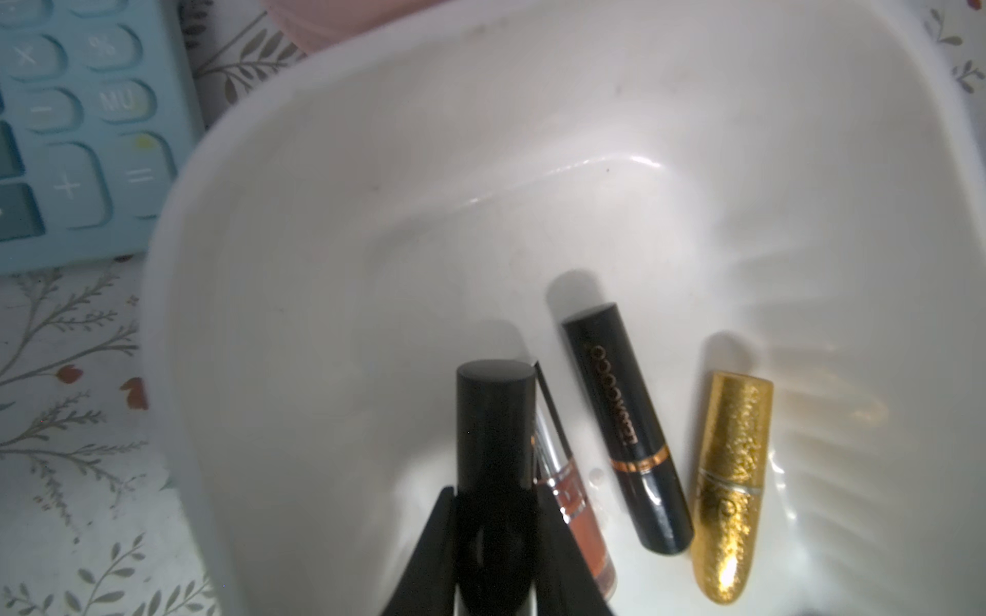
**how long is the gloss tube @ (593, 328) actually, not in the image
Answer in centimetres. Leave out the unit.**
7.7

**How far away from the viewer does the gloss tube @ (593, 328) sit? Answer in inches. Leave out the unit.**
4.2

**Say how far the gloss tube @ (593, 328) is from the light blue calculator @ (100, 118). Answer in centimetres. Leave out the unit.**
16.2

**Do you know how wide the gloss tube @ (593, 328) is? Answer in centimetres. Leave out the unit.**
1.7

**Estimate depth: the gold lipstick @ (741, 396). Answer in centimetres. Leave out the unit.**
11.1

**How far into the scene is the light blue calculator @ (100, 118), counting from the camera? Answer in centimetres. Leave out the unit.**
10.5

